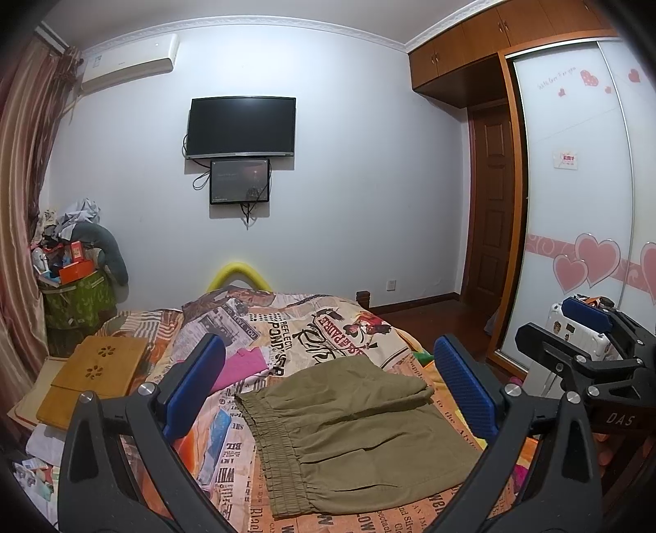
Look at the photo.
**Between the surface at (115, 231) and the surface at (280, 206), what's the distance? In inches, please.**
About 49.7 inches

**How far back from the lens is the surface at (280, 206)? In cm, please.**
About 169.3 centimetres

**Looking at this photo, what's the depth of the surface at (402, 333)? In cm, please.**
About 78.7 centimetres

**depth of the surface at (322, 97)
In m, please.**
About 1.584 metres

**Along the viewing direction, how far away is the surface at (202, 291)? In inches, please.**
About 64.1 inches

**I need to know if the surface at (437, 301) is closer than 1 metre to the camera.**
No

